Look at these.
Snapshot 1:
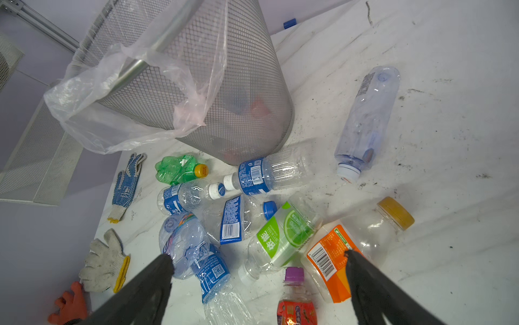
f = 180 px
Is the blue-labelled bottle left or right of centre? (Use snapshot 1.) Right
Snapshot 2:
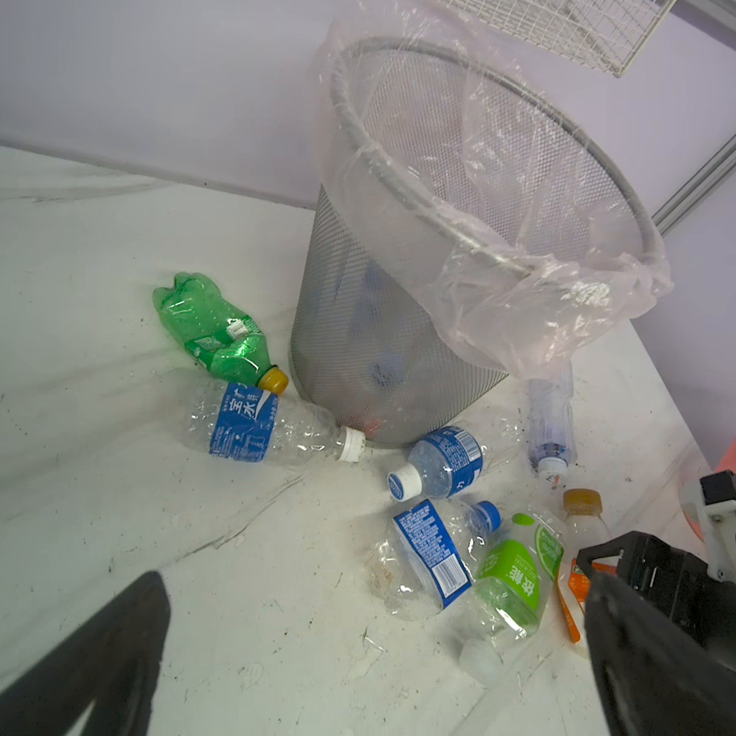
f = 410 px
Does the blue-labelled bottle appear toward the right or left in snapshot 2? Left
